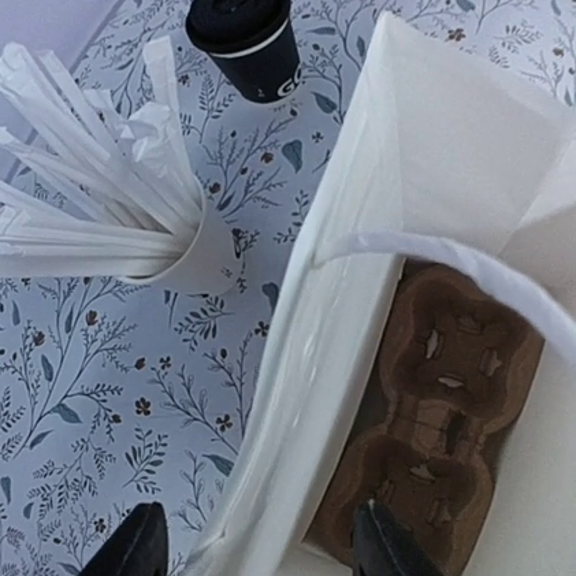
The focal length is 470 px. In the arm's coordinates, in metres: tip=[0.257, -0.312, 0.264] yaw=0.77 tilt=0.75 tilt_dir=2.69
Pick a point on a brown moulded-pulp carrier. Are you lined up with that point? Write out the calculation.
Brown moulded-pulp carrier: at (448, 405)
Spot straight below the gripper: (359, 443)
Gap right in the picture ≈ 0.060 m
Gap up in the picture ≈ 0.022 m
Picture right, in the arm's axes = (cos(yaw), sin(yaw)) = (cos(0.77), sin(0.77)) = (0.718, 0.696)
Picture up, in the arm's axes = (-sin(yaw), cos(yaw)) = (-0.696, 0.718)
Move = gap right * picture right + gap up * picture up = 0.060 * (0.718, 0.696) + 0.022 * (-0.696, 0.718) = (0.028, 0.058) m
Target = tip + move = (0.257, -0.312) + (0.028, 0.058) = (0.285, -0.254) m
Distance to move = sqrt(0.028^2 + 0.058^2) = 0.064 m
Lined up (within 0.02 m)? 0.064 >= 0.02, so no
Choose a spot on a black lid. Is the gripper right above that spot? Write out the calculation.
Black lid: at (245, 29)
Spot straight below the gripper: (359, 443)
Gap right in the picture ≈ -0.056 m
Gap up in the picture ≈ 0.297 m
Picture right, in the arm's axes = (cos(yaw), sin(yaw)) = (cos(0.77), sin(0.77)) = (0.718, 0.696)
Picture up, in the arm's axes = (-sin(yaw), cos(yaw)) = (-0.696, 0.718)
Move = gap right * picture right + gap up * picture up = -0.056 * (0.718, 0.696) + 0.297 * (-0.696, 0.718) = (-0.247, 0.174) m
Target = tip + move = (0.257, -0.312) + (-0.247, 0.174) = (0.010, -0.138) m
Distance to move = sqrt((-0.247)^2 + 0.174^2) = 0.302 m
Lined up (within 0.02 m)? 0.302 >= 0.02, so no
